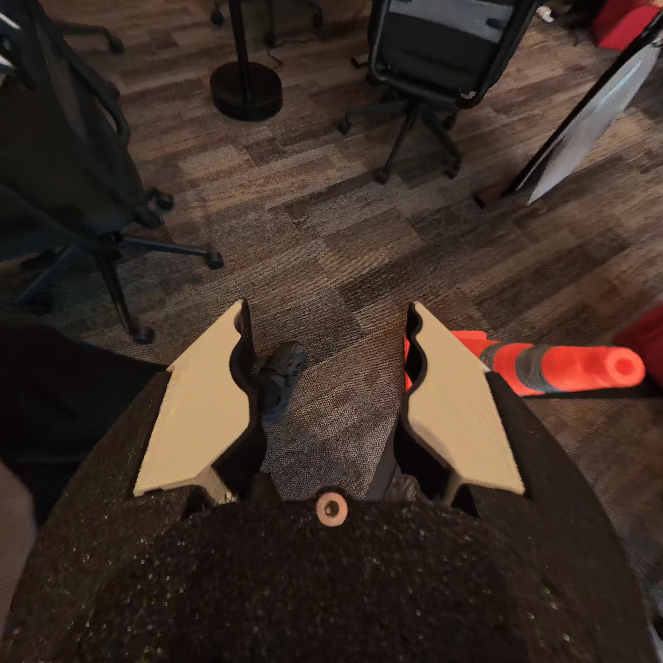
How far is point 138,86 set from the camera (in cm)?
148.7

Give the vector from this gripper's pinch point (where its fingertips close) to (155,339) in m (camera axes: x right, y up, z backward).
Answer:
(-0.656, -0.046, -0.882)

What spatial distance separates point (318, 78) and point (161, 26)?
101.0cm

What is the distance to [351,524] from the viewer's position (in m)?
0.050

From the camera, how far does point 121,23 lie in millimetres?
1651

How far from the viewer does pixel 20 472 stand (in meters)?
0.168

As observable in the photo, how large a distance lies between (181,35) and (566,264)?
99.74 inches

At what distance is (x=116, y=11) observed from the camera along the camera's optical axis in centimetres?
168.5

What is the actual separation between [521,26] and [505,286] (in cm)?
91.2

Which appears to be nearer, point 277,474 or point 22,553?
point 22,553

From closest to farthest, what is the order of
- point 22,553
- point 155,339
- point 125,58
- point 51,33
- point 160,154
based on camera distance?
point 22,553 → point 51,33 → point 155,339 → point 160,154 → point 125,58

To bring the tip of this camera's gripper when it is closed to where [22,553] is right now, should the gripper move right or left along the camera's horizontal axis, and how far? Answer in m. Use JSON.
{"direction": "left", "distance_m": 0.233}

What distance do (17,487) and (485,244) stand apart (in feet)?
5.261

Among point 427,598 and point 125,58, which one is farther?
point 125,58

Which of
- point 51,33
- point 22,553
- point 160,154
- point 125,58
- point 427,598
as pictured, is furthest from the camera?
point 125,58

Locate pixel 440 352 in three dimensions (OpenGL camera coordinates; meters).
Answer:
(0.039, -0.007, -0.098)

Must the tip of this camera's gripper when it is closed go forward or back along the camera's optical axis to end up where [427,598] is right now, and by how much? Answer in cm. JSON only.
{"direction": "back", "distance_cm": 11.1}

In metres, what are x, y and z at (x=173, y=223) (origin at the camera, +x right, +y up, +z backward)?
(-0.692, 0.474, -1.221)

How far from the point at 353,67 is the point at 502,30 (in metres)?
1.112

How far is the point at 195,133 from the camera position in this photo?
4.635ft

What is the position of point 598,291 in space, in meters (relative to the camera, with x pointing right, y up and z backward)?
(1.280, 0.191, -1.333)

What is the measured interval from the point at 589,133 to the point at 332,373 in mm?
1123

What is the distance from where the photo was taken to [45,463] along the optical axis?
18.1 centimetres

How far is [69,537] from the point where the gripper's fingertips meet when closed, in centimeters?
12.4

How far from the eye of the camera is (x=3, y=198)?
0.529m

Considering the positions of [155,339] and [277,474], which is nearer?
[277,474]

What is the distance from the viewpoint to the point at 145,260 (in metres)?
1.141
